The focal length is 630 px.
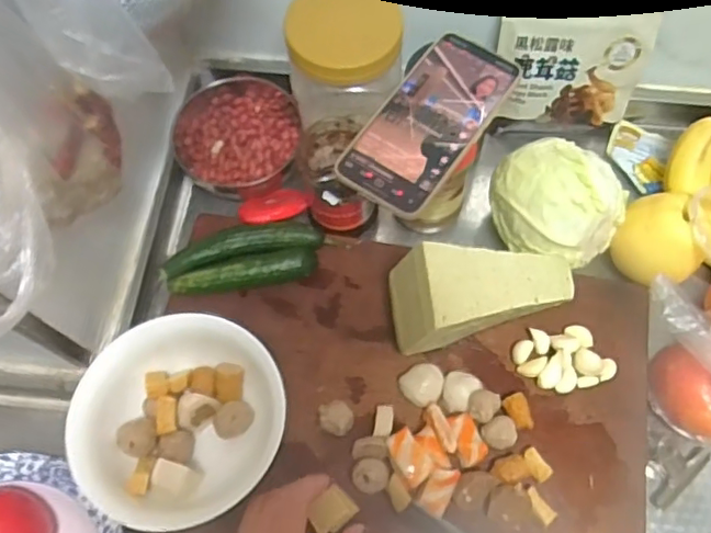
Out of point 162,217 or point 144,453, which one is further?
point 162,217

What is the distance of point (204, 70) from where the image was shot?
64.0 centimetres

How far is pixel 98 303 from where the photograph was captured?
521 mm

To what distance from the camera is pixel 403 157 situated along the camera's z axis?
472 mm

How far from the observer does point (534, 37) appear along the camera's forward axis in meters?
0.542

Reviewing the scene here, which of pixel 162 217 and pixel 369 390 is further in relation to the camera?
pixel 162 217

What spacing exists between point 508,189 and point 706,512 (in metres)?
0.306

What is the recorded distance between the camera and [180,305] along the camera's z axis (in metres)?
0.552

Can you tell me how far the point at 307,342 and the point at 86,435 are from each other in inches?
7.01

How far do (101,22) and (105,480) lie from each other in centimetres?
30.4

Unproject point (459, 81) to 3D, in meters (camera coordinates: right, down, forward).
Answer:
(0.082, -0.146, 0.492)

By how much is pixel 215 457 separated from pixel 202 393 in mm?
50

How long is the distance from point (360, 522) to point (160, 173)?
0.348m

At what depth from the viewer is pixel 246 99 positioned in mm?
625

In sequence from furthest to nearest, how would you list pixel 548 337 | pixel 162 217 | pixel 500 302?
pixel 162 217, pixel 548 337, pixel 500 302

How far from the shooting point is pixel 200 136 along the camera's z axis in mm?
611

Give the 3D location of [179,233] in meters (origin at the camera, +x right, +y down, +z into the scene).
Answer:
(-0.166, -0.032, 0.610)

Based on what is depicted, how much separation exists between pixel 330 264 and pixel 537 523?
0.878ft

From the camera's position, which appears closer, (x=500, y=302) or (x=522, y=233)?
(x=500, y=302)

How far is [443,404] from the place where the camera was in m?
0.502

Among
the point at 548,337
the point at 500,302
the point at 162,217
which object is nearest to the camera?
the point at 500,302

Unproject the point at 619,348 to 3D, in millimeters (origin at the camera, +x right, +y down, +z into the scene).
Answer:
(220, 68, 513)

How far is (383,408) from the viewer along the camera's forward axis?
49.9cm
